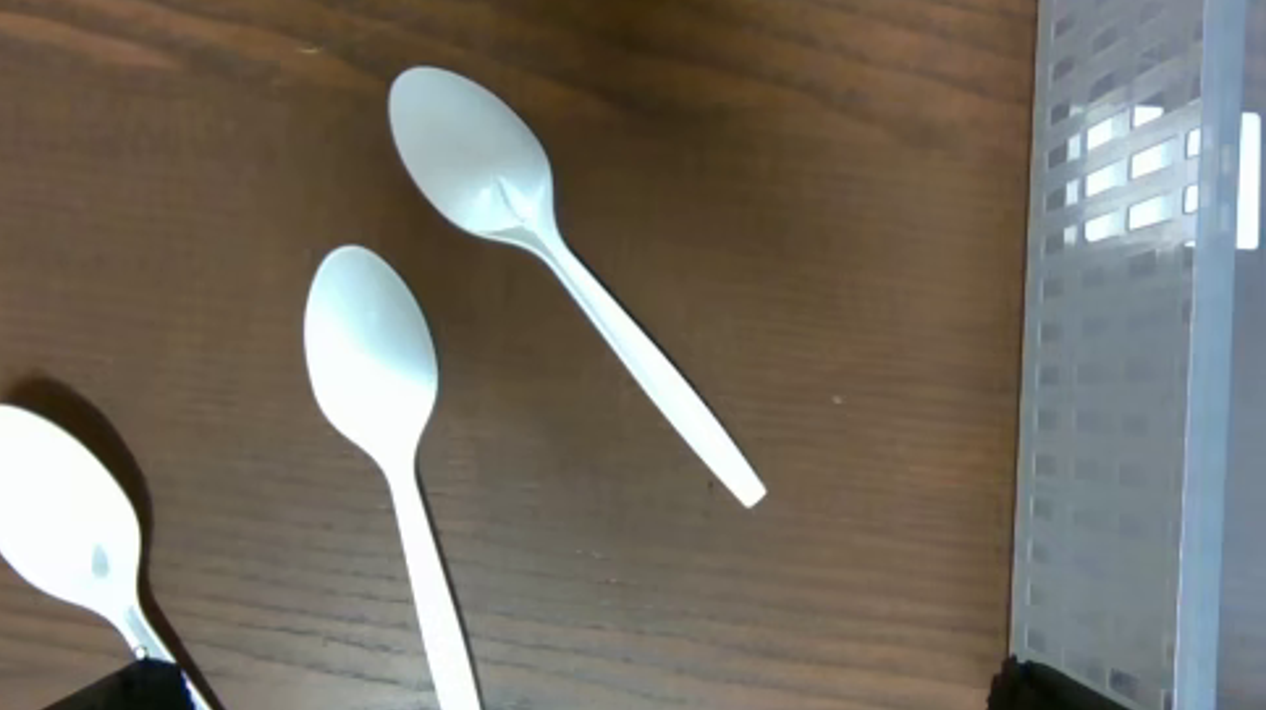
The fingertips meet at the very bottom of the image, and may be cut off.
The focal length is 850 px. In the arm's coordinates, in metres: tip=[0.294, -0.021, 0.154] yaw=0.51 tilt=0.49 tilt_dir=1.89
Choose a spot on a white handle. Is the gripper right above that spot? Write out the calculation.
White handle: at (431, 590)
Going straight down, the gripper lands at: (521, 531)
Offset right in the picture ≈ -0.026 m
Offset up in the picture ≈ -0.018 m
Picture right, in the arm's axes = (cos(yaw), sin(yaw)) = (cos(0.51), sin(0.51)) = (0.873, 0.488)
Picture up, in the arm's axes = (-sin(yaw), cos(yaw)) = (-0.488, 0.873)
Move = offset right · picture right + offset up · picture up = -0.026 · (0.873, 0.488) + (-0.018) · (-0.488, 0.873) = (-0.014, -0.028) m
New position = tip + move = (0.294, -0.021) + (-0.014, -0.028) = (0.280, -0.049) m
Distance to move = √((-0.014)² + (-0.028)²) = 0.031 m
Lined up (within 0.02 m)? 0.031 ≥ 0.02, so no
